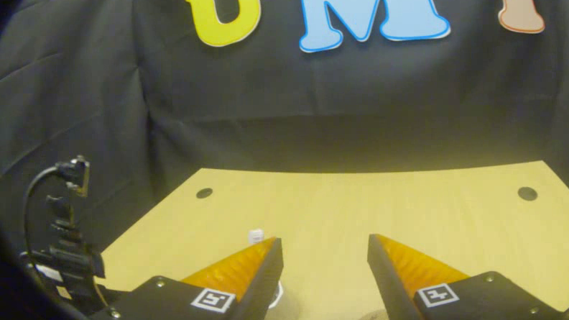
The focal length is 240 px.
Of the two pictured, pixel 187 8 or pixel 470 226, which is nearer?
pixel 470 226

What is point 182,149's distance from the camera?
2.779ft

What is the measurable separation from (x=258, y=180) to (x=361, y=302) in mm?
462

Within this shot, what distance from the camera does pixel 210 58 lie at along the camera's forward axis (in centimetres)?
62.4

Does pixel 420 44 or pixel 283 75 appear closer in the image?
pixel 420 44

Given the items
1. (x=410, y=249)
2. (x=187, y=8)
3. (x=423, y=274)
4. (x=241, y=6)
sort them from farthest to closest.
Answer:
(x=187, y=8) > (x=241, y=6) > (x=410, y=249) > (x=423, y=274)

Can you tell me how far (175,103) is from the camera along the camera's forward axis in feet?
2.540

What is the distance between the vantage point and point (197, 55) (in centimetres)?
63.5

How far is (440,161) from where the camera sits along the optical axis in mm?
481

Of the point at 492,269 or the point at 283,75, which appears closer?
the point at 492,269

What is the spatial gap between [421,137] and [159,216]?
721 millimetres

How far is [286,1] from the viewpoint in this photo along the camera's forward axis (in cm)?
44.9

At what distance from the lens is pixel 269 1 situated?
46.5cm

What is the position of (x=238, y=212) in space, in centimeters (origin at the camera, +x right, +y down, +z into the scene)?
(-11.0, 14.1, 52.8)

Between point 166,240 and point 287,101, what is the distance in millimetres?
503

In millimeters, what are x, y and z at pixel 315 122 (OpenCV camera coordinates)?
(80, -109, 584)

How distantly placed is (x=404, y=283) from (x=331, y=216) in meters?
0.378

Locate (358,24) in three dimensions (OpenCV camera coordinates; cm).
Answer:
(15.2, -34.0, 40.7)

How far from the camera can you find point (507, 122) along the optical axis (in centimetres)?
34.4

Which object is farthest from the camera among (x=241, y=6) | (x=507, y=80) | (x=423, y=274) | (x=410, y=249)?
(x=241, y=6)

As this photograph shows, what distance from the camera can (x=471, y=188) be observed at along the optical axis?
0.388m

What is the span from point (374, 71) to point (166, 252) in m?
0.652

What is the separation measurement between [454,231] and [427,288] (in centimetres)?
34.9
